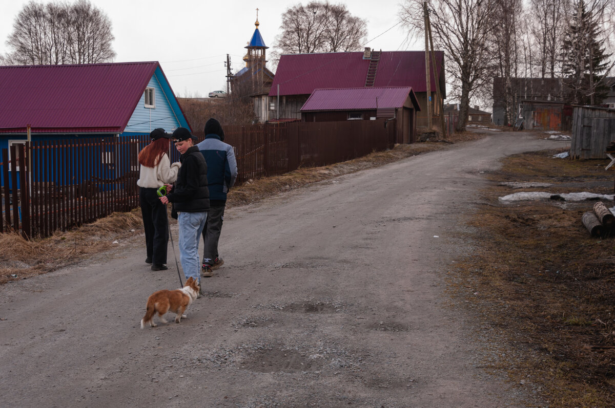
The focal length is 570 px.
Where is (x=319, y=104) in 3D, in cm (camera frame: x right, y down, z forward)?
(78, -672, 3878)

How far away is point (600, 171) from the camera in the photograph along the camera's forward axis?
66.5 ft

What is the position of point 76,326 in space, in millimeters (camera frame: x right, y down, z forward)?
(-2157, 1142, 5344)

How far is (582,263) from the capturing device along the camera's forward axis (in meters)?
7.58

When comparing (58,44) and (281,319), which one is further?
(58,44)

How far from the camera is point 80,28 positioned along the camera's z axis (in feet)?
198

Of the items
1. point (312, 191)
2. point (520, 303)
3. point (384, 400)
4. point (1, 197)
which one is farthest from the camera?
point (312, 191)

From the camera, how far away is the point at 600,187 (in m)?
15.8

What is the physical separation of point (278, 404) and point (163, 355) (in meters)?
1.29

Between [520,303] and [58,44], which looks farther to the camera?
[58,44]

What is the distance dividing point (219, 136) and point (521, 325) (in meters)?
4.27

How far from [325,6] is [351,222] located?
65510 millimetres

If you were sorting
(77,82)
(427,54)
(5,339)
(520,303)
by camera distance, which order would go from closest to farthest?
(5,339) → (520,303) → (77,82) → (427,54)

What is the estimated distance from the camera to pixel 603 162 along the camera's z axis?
2281 cm

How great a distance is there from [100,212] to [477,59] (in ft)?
147

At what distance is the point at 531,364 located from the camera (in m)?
4.34

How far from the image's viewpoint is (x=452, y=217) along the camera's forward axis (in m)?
11.3

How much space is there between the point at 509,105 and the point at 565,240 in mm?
58675

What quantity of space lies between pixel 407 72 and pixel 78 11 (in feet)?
117

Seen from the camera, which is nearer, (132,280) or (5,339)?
(5,339)

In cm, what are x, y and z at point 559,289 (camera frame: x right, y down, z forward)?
(289, 98, 658)

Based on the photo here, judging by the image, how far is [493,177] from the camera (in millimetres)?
19109

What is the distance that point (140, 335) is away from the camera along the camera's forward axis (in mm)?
5086
